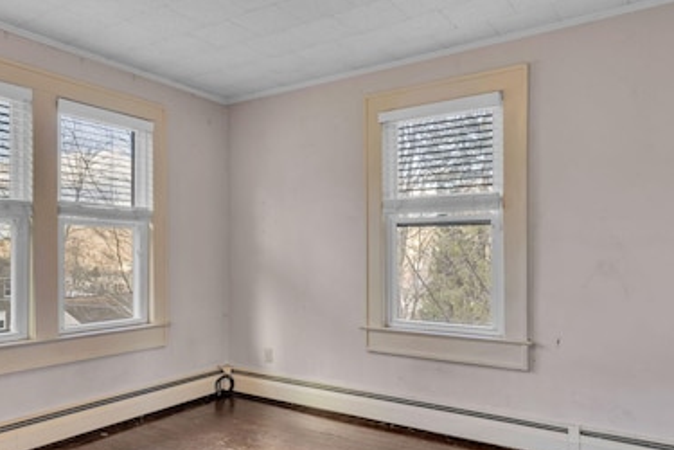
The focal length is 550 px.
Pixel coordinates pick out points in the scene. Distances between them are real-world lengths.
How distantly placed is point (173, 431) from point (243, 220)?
1.90 meters

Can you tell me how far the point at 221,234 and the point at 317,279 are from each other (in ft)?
3.31

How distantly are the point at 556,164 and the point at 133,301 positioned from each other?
3063 millimetres

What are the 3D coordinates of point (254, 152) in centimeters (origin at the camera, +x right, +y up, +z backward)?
(-75, 63, -478)

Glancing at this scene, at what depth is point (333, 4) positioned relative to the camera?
3.18 meters

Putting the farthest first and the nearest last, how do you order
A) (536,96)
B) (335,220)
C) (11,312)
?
1. (335,220)
2. (536,96)
3. (11,312)

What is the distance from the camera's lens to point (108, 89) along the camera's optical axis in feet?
12.5

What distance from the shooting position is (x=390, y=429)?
396 centimetres

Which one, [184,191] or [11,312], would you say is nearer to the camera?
[11,312]

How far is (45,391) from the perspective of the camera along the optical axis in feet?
10.7

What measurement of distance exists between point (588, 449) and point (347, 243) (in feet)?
6.61

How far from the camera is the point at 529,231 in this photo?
368cm

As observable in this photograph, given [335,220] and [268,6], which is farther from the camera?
[335,220]

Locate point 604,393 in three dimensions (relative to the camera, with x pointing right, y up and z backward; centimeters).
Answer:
(152, -99, -344)

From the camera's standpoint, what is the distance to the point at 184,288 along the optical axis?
440 centimetres

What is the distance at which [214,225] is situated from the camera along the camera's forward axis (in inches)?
186

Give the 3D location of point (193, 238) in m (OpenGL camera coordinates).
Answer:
(-1.23, -0.12, -4.50)

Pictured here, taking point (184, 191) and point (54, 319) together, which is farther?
point (184, 191)

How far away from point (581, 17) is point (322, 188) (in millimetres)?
1986

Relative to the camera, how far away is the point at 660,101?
11.1ft

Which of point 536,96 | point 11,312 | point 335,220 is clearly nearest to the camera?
point 11,312

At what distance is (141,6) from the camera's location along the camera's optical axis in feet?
9.90

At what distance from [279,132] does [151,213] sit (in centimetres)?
129
